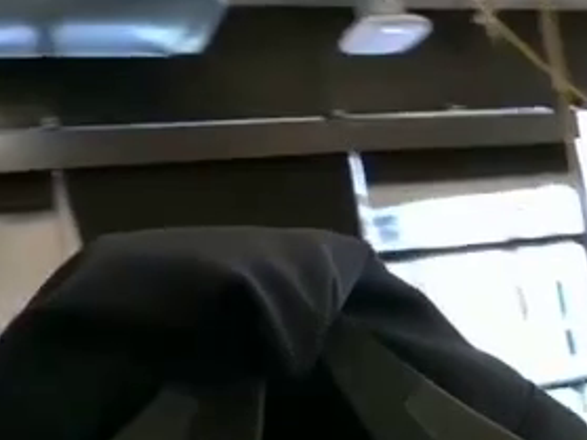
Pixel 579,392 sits 12.2 feet from the camera.
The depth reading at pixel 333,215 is 10.9 feet.
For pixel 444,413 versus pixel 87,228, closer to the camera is pixel 444,413.
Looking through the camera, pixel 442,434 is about 0.2 feet away.
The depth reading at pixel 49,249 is 9.4 feet.
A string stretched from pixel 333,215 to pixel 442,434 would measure 10.7 feet.
